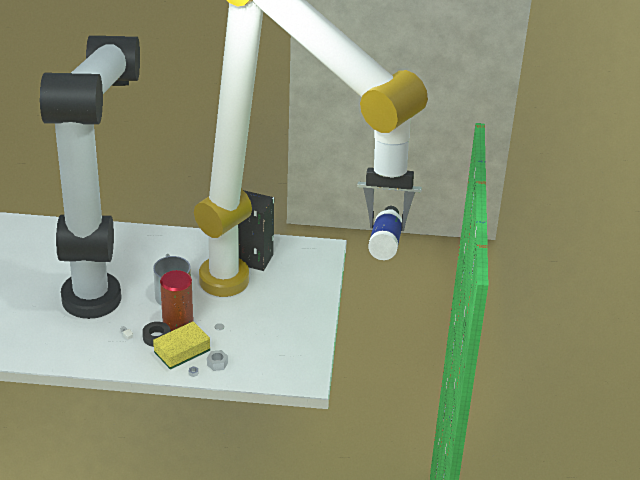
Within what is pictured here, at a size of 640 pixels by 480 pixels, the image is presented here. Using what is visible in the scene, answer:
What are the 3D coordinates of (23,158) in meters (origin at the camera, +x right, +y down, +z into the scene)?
(-1.047, -0.288, 4.587)

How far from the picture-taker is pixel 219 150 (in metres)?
2.628

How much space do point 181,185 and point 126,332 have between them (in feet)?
5.887

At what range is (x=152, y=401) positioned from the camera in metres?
3.688

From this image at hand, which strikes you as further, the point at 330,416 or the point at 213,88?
the point at 213,88

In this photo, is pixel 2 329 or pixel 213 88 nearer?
pixel 2 329

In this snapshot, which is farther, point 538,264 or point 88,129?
point 538,264

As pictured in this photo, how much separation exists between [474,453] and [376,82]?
1.562m

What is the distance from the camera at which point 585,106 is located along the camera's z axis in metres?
4.976

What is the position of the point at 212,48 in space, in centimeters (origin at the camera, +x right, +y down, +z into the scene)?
(-43.2, -77.0, 522.1)

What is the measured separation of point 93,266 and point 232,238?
0.300m

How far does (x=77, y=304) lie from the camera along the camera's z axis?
277.2 cm

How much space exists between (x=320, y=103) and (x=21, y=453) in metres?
1.388

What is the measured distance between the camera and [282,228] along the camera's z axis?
4326 millimetres

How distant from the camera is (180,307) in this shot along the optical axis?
2.722 m

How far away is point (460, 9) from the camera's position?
379.1 cm

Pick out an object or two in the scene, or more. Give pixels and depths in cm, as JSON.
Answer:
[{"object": "can", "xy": [176, 299], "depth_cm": 270.6}, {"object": "sponge", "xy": [181, 345], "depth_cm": 268.1}]

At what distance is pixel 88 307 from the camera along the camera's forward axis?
2768mm
